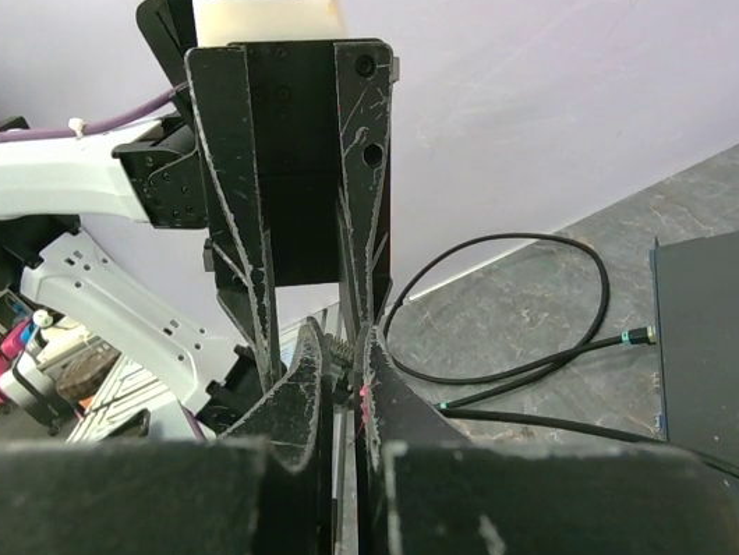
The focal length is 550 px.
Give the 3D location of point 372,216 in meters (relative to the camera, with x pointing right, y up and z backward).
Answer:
(0.001, 0.021, -0.191)

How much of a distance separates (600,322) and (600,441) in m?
0.136

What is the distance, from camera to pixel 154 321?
0.480 meters

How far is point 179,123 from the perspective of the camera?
0.346 meters

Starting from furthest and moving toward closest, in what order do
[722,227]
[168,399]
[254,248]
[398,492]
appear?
[168,399] → [722,227] → [254,248] → [398,492]

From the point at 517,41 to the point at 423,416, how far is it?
2.197 ft

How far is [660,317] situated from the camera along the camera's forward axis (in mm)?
439

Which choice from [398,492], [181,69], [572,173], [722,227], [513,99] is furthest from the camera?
[572,173]

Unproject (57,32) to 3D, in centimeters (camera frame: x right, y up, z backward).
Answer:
(-36.8, 28.9, -62.1)

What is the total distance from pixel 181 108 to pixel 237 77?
5.17 inches

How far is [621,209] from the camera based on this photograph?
65.4 cm

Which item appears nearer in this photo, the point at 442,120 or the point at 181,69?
the point at 181,69

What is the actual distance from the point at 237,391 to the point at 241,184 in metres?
0.344

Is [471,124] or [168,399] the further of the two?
[168,399]

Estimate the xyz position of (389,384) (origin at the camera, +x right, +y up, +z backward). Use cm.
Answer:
(0.4, -1.9, -10.1)

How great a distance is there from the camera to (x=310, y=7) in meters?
0.203

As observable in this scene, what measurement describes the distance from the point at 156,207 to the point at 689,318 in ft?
1.300

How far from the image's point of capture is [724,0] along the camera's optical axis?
0.629 metres

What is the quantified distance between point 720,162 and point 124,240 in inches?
31.08

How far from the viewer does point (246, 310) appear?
21.0 centimetres

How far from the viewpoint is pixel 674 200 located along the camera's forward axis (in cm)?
61.6

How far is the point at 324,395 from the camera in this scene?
96mm

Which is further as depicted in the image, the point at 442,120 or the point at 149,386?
the point at 149,386
